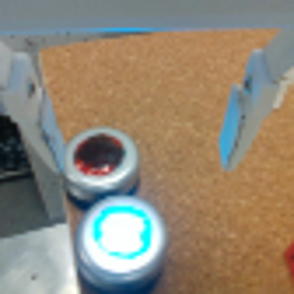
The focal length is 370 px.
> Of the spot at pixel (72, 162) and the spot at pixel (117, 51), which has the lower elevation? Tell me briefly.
It's the spot at pixel (117, 51).
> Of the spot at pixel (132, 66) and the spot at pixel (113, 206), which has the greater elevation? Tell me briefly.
The spot at pixel (113, 206) is higher.
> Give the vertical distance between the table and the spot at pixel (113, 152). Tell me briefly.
Its height is 3.9 cm.
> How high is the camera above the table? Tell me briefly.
It's 28.4 cm up.
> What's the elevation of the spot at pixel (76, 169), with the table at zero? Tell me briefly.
Its height is 3.8 cm.
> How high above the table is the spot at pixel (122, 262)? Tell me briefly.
It's 3.9 cm up.
